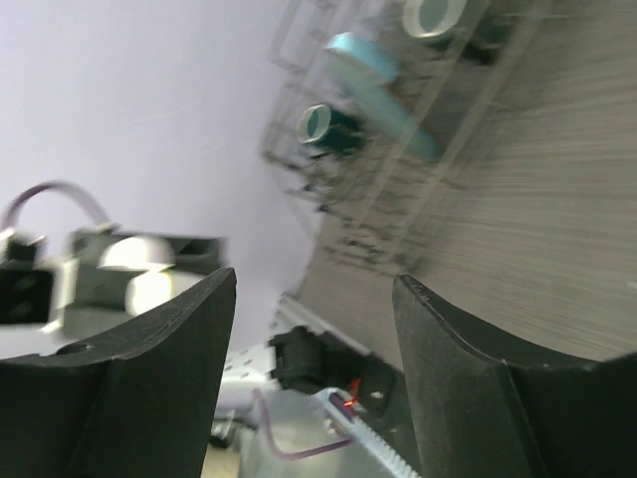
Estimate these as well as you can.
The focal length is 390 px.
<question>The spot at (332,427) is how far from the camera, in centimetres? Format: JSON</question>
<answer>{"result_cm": 64.6}</answer>
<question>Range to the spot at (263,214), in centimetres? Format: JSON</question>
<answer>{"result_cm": 85.4}</answer>
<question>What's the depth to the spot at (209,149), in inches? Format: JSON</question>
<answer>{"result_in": 30.7}</answer>
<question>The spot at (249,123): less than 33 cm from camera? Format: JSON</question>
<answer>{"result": false}</answer>
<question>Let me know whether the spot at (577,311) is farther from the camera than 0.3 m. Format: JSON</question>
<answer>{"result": true}</answer>
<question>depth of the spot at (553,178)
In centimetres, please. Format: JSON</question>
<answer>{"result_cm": 44.2}</answer>
